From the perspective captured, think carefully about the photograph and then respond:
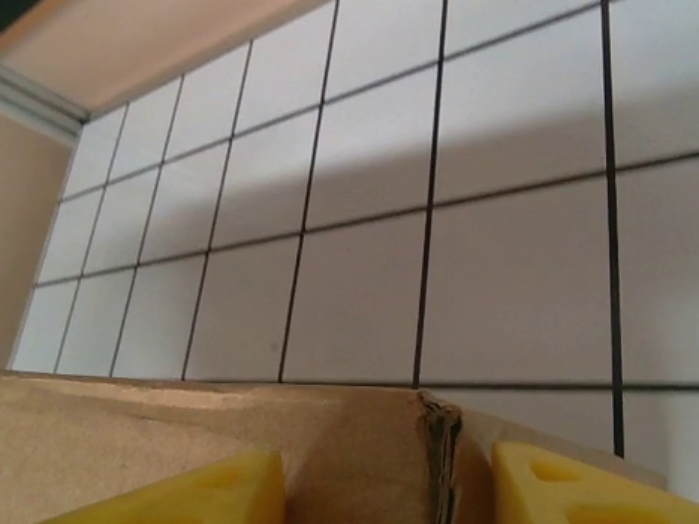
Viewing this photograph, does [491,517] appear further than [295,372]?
No

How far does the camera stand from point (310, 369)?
35.3 cm

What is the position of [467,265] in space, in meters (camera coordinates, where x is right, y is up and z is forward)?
(0.062, -0.002, 0.306)

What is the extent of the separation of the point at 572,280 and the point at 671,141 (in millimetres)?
76

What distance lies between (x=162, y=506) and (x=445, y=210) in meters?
0.27

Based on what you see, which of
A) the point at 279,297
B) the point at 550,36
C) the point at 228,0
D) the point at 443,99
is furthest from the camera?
the point at 228,0

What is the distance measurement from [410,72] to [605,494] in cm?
34.3

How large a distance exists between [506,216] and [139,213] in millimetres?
369

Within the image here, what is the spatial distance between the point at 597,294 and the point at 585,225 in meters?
0.03

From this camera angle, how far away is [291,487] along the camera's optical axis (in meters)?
0.09

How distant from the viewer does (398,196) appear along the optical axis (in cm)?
35.1

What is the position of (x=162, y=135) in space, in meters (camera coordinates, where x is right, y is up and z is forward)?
(-0.179, 0.121, 0.570)

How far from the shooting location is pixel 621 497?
70 mm

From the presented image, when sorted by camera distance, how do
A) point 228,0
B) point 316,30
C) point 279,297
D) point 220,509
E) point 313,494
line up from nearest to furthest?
point 220,509 < point 313,494 < point 279,297 < point 316,30 < point 228,0

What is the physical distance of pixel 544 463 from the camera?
81 mm

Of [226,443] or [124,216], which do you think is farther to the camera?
[124,216]

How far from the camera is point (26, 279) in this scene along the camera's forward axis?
2.275ft

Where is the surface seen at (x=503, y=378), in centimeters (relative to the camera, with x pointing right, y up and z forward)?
(7.2, -5.4, 27.4)

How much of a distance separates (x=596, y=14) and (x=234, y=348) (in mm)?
297

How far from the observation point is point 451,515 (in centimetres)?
8.2

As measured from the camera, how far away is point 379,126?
38.2cm

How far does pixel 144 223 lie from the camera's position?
0.54 m
